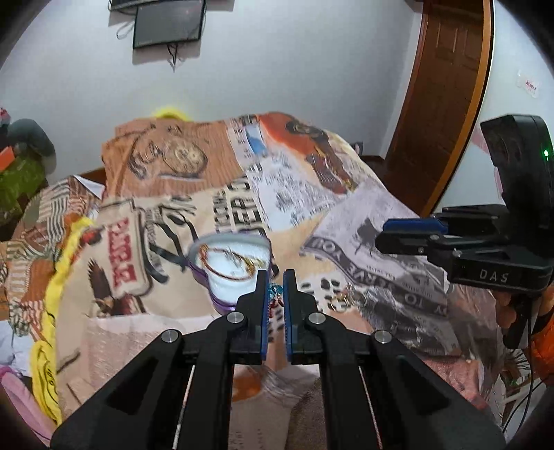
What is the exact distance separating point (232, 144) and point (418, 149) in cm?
184.2

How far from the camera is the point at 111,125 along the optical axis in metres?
0.93

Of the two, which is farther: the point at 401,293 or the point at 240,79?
the point at 240,79

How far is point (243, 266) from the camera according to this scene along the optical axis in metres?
0.24

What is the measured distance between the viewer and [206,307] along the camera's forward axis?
0.711 ft

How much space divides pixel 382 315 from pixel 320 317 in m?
0.15

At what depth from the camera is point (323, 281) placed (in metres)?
0.22

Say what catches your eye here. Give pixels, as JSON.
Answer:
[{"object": "beaded red-cord bracelet", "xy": [276, 294]}]

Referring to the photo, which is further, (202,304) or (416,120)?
(416,120)

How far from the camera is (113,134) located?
3.189 feet

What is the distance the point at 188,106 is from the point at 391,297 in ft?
4.62

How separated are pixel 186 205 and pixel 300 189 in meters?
0.21

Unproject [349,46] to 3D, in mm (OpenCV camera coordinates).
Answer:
(560, -1379, 1164)

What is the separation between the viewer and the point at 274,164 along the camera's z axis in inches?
18.11

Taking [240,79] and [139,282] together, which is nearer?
[139,282]

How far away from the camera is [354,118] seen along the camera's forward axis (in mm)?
1680

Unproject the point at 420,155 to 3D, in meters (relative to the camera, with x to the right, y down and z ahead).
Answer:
(1.363, -0.645, 1.622)

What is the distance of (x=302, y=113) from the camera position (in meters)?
1.48
